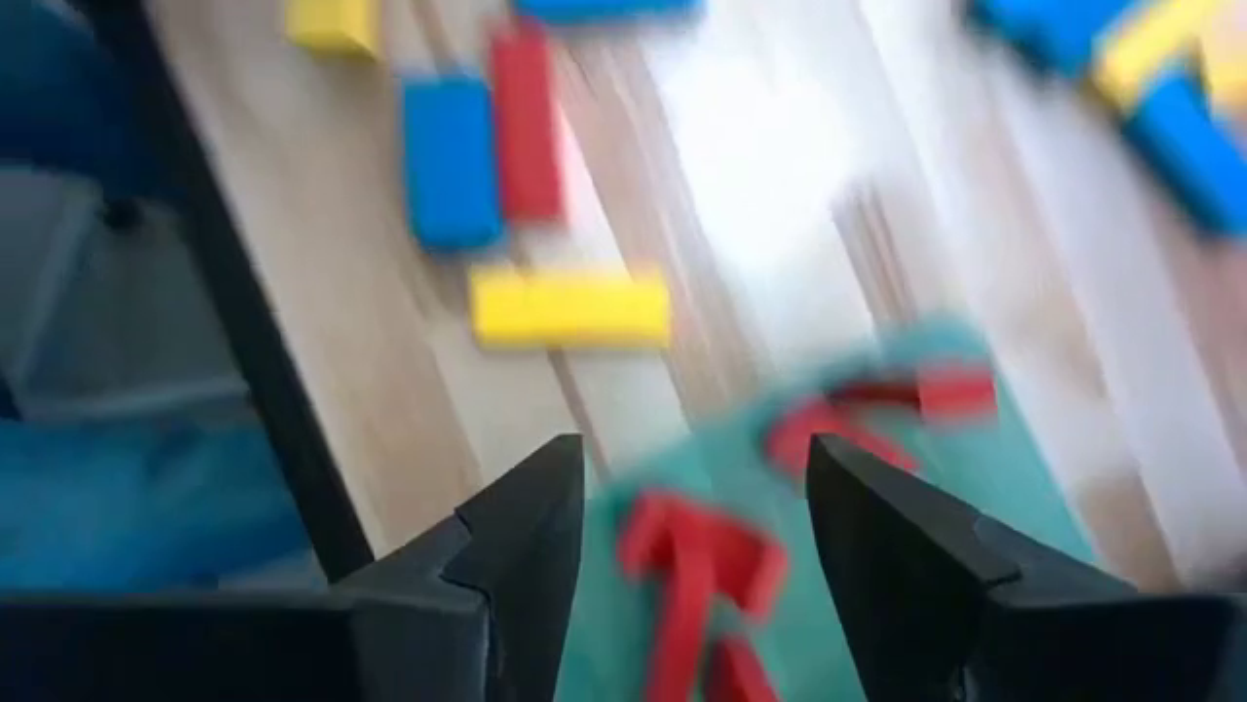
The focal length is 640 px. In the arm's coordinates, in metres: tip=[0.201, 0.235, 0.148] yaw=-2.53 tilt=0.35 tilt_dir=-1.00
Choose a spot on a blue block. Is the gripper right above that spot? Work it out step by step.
Blue block: pixel (449, 114)
Where the gripper would land: (653, 398)
Gap right in the picture ≈ -0.076 m
Gap up in the picture ≈ 0.104 m
Picture right, in the arm's axes = (cos(yaw), sin(yaw)) = (cos(-2.53), sin(-2.53)) = (-0.819, -0.574)
Picture up, in the arm's axes = (-sin(yaw), cos(yaw)) = (0.574, -0.819)
Move = gap right · picture right + gap up · picture up = -0.076 · (-0.819, -0.574) + 0.104 · (0.574, -0.819) = (0.122, -0.042) m
Goal = tip + move = (0.201, 0.235) + (0.122, -0.042) = (0.323, 0.193) m
Distance to move = √(0.122² + (-0.042)²) = 0.129 m
Lined up (within 0.02 m)? 0.129 ≥ 0.02, so no
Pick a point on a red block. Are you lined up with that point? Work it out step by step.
Red block: pixel (530, 164)
Where the gripper would land: (653, 398)
Gap right in the picture ≈ -0.048 m
Gap up in the picture ≈ 0.090 m
Picture right, in the arm's axes = (cos(yaw), sin(yaw)) = (cos(-2.53), sin(-2.53)) = (-0.819, -0.574)
Picture up, in the arm's axes = (-sin(yaw), cos(yaw)) = (0.574, -0.819)
Move = gap right · picture right + gap up · picture up = -0.048 · (-0.819, -0.574) + 0.090 · (0.574, -0.819) = (0.091, -0.046) m
Goal = tip + move = (0.201, 0.235) + (0.091, -0.046) = (0.292, 0.189) m
Distance to move = √(0.091² + (-0.046)²) = 0.102 m
Lined up (within 0.02 m)? 0.102 ≥ 0.02, so no
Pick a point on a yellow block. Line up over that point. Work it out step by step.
Yellow block: pixel (534, 309)
Where the gripper would land: (653, 398)
Gap right in the picture ≈ -0.046 m
Gap up in the picture ≈ 0.035 m
Picture right, in the arm's axes = (cos(yaw), sin(yaw)) = (cos(-2.53), sin(-2.53)) = (-0.819, -0.574)
Picture up, in the arm's axes = (-sin(yaw), cos(yaw)) = (0.574, -0.819)
Move = gap right · picture right + gap up · picture up = -0.046 · (-0.819, -0.574) + 0.035 · (0.574, -0.819) = (0.058, -0.002) m
Goal = tip + move = (0.201, 0.235) + (0.058, -0.002) = (0.259, 0.233) m
Distance to move = √(0.058² + (-0.002)²) = 0.058 m
Lined up before moving (within 0.02 m)? 0.058 ≥ 0.02, so no
